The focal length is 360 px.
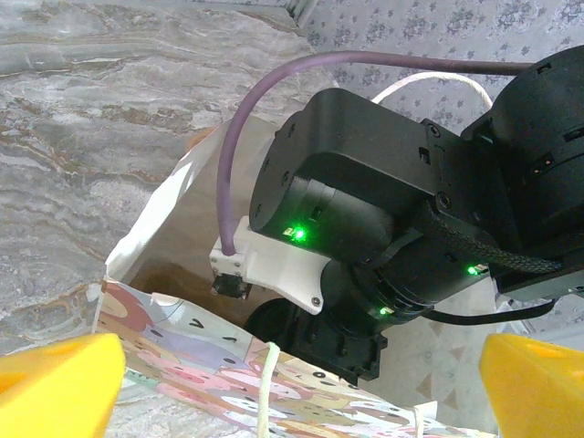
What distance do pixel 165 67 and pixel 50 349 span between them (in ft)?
1.815

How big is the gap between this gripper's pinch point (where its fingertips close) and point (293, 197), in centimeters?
6.0

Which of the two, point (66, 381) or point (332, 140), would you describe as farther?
point (332, 140)

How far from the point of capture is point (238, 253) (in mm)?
213

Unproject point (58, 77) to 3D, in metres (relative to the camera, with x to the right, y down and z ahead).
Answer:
(-0.302, -0.181, 0.451)

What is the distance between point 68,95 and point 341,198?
1.499ft

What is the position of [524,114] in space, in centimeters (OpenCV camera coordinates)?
(8.6, -4.0, 13.4)

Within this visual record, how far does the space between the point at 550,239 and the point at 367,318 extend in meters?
0.109

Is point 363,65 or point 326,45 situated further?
point 326,45

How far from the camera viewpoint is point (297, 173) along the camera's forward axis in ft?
0.428

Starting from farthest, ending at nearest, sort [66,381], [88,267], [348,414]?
[88,267]
[348,414]
[66,381]

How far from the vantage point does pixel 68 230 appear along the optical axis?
37.7 centimetres

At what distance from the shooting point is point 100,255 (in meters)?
0.382

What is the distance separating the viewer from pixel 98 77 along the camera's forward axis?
0.479 m

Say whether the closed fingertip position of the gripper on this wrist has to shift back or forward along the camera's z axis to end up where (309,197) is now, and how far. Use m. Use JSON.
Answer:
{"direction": "forward", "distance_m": 0.043}

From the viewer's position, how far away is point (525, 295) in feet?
0.446

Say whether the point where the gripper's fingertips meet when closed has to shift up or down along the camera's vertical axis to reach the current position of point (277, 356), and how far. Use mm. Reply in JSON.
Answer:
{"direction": "down", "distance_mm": 26}

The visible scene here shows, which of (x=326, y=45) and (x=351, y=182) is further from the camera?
(x=326, y=45)

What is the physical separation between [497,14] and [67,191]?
2.284 ft

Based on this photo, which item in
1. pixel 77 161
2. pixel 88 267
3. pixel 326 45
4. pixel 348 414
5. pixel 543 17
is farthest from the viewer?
pixel 326 45

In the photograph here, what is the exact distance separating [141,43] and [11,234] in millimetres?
348

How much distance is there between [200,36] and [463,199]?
0.615m

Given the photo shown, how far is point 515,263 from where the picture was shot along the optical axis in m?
0.123

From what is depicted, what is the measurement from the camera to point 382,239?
0.496 feet

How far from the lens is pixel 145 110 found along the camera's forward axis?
1.618ft

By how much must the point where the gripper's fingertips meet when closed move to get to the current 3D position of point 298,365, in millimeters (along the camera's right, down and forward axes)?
(0, 31, 68)

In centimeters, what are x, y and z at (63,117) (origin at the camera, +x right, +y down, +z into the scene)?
(-28.3, -12.4, 43.0)
